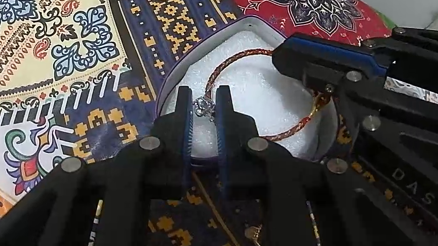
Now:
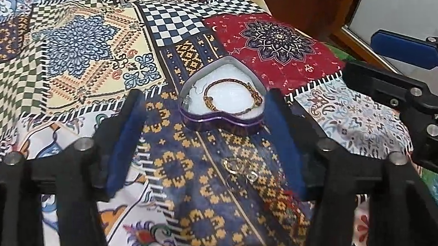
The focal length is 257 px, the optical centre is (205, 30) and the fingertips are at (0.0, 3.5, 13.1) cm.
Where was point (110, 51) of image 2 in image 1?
[35, 4]
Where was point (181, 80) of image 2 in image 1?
[157, 61]
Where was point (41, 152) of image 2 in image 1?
out of view
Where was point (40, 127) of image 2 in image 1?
out of view
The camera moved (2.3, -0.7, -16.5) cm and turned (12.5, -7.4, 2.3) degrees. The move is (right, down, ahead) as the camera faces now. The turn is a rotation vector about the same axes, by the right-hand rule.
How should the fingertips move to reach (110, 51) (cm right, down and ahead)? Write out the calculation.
Same point in image 1: (35, 4)
Lens distortion: too large to triangulate
Estimated depth ≈ 36.1 cm
Right of the camera ≈ -14.1 cm
Down from the camera ≈ 3.2 cm
From the fingertips = (right, down, depth) - fingertips = (-14.1, 3.2, 36.1) - (0.0, 3.5, 13.1) = (-14.1, -0.3, 23.0) cm
If I closed now, would that point be between the fingertips? no
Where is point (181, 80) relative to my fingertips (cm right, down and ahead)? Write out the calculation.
Same point in image 1: (157, 61)
Lens distortion: small
Corrected for the turn = (157, 61) rotated by (-12.5, 7.4, -2.3) degrees = (192, 121)
Disparity in y = 121 - 80 = 41 px
Pixels from centre = 121 - 30 = 91 px
Depth = (focal length × move down - pixels from centre × move ahead) / disparity = (257 × (-0.7) - 91 × (-16.5)) / 41 = (-179.9 - (-1501.5)) / 41 = 1321.6 / 41 = 32.2 cm
Right of the camera ≈ -3.1 cm
Down from the camera ≈ 6.5 cm
From the fingertips = (right, down, depth) - fingertips = (-3.1, 6.5, 32.2) - (0.0, 3.5, 13.1) = (-3.1, 3.0, 19.1) cm
If I closed now, would that point be between the fingertips? no
